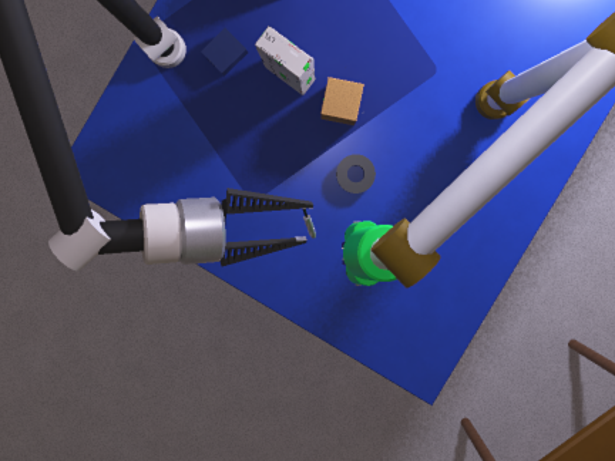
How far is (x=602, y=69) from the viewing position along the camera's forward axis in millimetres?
581

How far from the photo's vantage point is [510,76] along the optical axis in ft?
3.485

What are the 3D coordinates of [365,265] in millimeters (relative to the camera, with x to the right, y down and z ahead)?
(69, 41, 784)

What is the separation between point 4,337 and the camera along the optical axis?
191.5 centimetres

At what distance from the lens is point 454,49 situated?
118.0 cm

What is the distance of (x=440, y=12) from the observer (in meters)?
1.177

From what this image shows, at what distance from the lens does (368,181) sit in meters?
1.180

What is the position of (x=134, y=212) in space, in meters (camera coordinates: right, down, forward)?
(-0.326, -0.034, 1.213)

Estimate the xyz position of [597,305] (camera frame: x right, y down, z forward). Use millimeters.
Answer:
(824, 210, 1866)

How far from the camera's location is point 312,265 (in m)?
1.210

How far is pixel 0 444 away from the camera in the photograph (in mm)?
1934

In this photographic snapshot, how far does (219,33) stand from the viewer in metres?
1.159

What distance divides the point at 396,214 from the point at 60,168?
0.659 metres

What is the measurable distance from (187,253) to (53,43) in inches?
53.71
